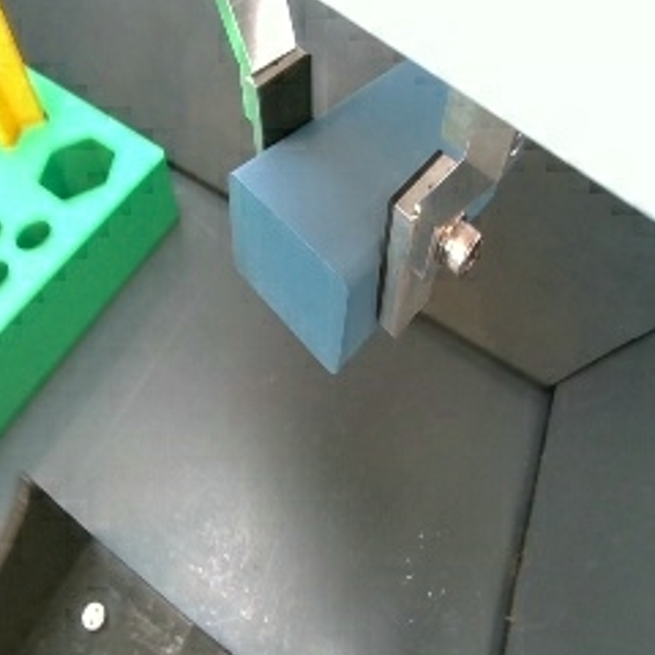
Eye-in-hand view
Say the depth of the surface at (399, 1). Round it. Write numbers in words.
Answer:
Seven centimetres.
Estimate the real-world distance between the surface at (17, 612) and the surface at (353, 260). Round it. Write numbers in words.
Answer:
Twenty-one centimetres.
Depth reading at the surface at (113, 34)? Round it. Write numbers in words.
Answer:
Thirty-seven centimetres.
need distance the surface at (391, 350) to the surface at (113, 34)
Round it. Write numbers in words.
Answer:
Thirty-three centimetres.
